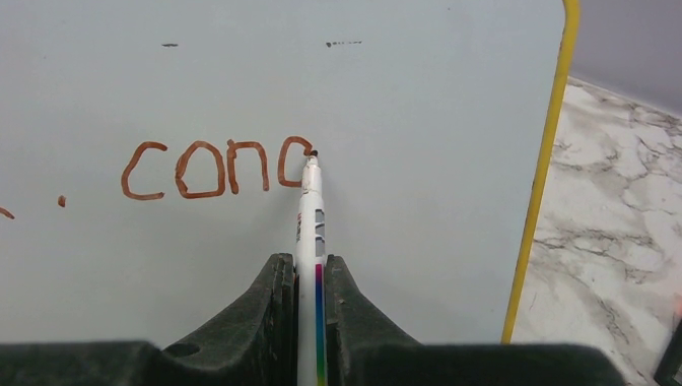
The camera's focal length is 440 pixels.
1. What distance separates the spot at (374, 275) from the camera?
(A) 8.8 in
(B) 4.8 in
A
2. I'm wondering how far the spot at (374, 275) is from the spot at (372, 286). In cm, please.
0.6 cm
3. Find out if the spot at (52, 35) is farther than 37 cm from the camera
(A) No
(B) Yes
A
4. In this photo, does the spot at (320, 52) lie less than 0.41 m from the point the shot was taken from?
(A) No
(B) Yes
B
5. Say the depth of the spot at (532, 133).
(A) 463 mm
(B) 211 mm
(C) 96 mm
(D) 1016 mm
B
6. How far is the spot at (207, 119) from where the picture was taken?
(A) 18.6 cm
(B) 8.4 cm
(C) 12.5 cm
A
